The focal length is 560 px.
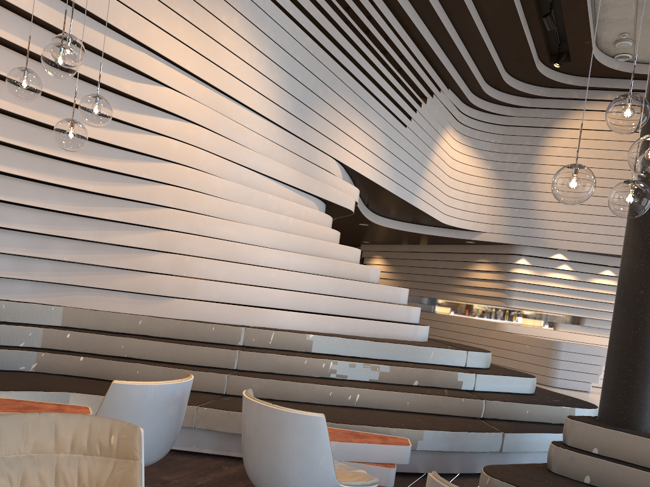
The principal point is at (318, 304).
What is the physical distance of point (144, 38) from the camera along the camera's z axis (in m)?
4.01

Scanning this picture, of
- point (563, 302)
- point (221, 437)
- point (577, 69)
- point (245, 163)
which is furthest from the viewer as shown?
point (563, 302)

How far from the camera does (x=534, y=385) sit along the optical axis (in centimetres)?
549

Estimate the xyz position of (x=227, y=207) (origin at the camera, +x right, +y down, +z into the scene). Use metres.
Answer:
(-0.80, -0.85, 4.92)

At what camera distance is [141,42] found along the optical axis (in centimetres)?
399

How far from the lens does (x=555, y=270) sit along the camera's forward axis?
37.6 ft

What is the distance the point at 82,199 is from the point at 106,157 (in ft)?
1.20

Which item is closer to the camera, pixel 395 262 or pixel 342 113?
pixel 342 113

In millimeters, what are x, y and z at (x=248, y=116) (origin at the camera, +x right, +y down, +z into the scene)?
(-650, -1738, 5195)

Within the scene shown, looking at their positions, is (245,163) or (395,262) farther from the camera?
(395,262)

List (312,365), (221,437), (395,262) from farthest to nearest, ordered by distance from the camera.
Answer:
1. (395,262)
2. (312,365)
3. (221,437)

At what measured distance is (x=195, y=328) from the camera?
15.2ft

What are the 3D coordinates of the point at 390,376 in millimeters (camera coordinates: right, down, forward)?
(636, 638, 4930)

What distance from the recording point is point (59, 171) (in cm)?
401

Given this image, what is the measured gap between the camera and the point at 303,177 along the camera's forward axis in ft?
19.8

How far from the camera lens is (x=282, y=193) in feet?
19.0

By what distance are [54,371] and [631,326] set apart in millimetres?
4078

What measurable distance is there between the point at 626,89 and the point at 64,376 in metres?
10.9

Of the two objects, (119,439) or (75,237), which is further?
(75,237)

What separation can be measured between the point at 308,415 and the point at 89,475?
0.95 m

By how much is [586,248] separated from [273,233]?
7909 mm

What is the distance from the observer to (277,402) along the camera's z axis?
4411 mm

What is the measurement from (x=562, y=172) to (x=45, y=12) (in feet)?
10.3
